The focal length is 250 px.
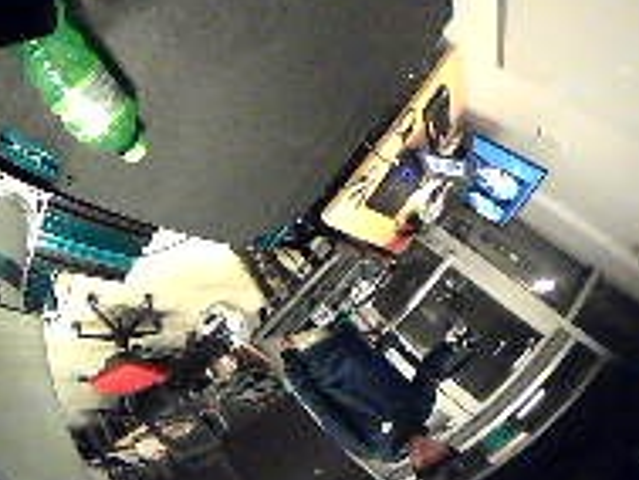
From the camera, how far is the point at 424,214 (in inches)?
55.98

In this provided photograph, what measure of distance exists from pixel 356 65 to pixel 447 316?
2.95m

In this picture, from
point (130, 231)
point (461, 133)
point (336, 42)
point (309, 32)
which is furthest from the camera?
point (461, 133)

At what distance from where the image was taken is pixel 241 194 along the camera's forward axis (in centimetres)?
46.8

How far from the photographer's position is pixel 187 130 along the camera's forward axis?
0.32 m

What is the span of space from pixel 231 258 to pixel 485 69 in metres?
2.29

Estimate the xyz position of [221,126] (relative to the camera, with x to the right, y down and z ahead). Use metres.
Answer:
(-0.151, -0.163, 0.345)

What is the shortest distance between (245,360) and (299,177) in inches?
142.17

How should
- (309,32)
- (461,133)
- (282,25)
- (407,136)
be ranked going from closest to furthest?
(282,25) < (309,32) < (407,136) < (461,133)

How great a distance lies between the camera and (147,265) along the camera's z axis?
1783mm

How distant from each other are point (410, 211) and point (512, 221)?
41.51 inches

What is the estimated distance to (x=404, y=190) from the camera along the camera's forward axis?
3.380 feet

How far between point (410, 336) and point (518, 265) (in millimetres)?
1477

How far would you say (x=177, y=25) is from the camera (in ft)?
0.67

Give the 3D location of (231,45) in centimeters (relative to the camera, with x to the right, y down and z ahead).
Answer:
(-12.3, -25.1, 26.2)

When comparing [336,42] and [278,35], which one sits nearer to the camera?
[278,35]

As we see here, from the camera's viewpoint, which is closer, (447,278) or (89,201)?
(89,201)

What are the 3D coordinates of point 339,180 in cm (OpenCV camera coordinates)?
(8.5, -23.5, 102.6)

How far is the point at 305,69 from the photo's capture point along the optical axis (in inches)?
14.17

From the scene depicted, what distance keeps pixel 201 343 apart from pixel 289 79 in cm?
346.2

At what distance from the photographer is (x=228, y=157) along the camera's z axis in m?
0.39

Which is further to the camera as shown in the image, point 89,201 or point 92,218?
point 92,218

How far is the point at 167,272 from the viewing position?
6.444ft
